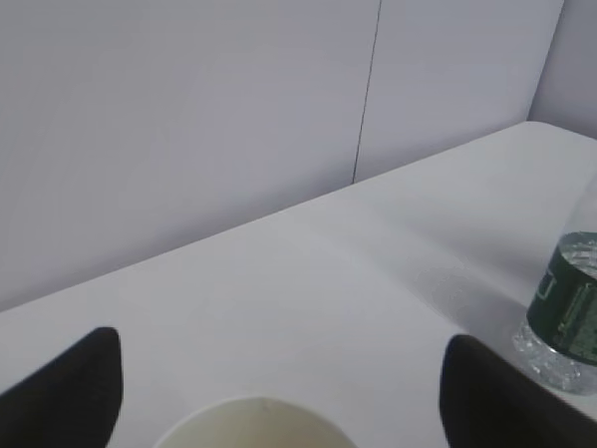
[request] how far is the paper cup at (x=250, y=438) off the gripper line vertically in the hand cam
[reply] down 5.1 cm
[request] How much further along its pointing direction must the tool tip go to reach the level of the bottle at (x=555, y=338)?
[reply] 14.1 cm
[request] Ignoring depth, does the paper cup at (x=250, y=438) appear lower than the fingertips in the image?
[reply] yes
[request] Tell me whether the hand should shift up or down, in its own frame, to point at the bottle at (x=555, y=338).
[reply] down
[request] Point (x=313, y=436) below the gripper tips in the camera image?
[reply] yes
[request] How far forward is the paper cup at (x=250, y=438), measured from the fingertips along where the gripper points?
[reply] 2.5 cm
